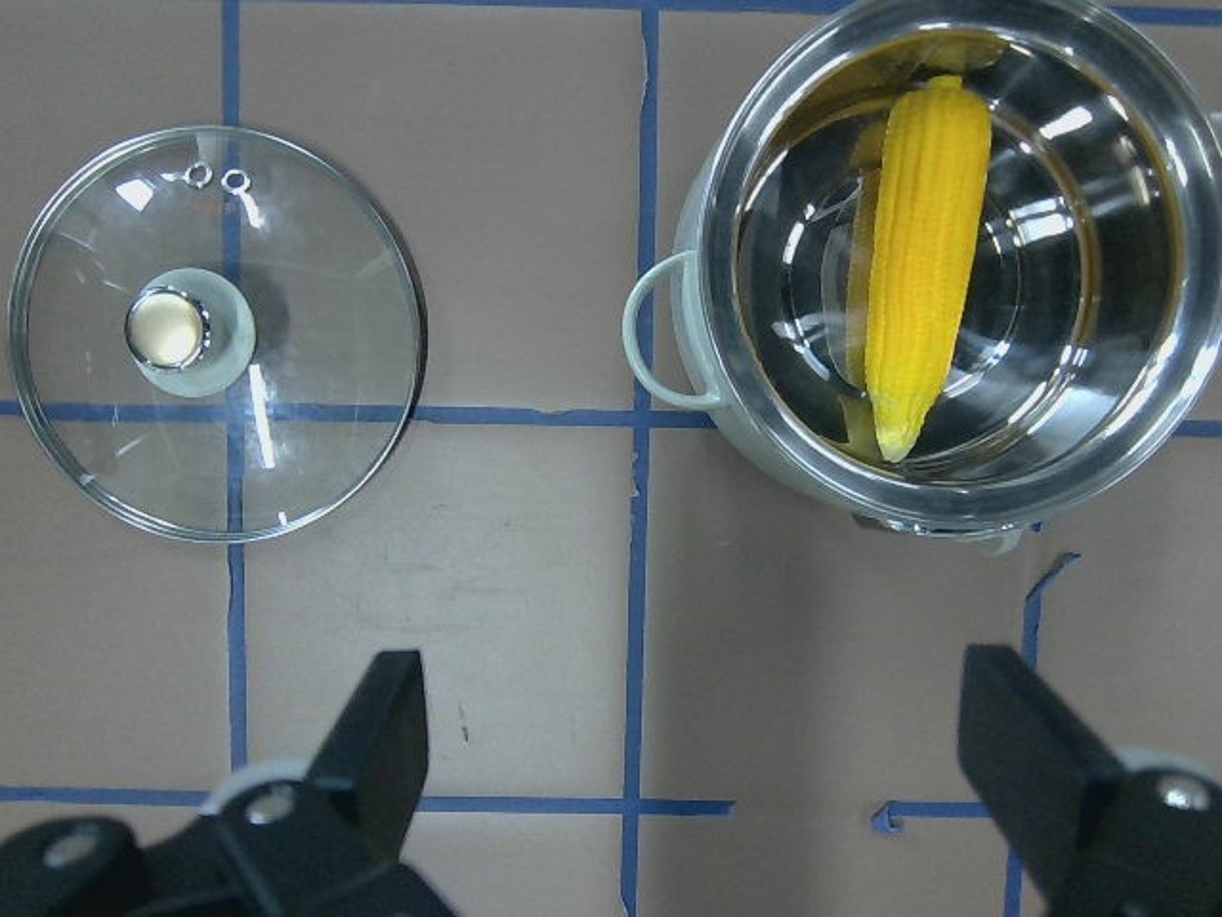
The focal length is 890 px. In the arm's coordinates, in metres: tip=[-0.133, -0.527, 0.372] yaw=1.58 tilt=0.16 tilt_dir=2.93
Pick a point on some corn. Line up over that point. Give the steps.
Corn: at (936, 148)
Spot straight below the gripper: (640, 487)
Error right in the image: about 0.141 m
Error up in the image: about 0.169 m
Image right, in the arm's axes = (cos(yaw), sin(yaw)) = (cos(1.58), sin(1.58)) = (-0.009, 1.000)
Image up, in the arm's axes = (-sin(yaw), cos(yaw)) = (-1.000, -0.009)
Move = error right * image right + error up * image up = 0.141 * (-0.009, 1.000) + 0.169 * (-1.000, -0.009) = (-0.170, 0.139) m
New position = tip + move = (-0.133, -0.527) + (-0.170, 0.139) = (-0.303, -0.388) m
Length of the move = sqrt((-0.170)^2 + 0.139^2) = 0.220 m
Lined up already (within 0.02 m)? 0.220 >= 0.02, so no
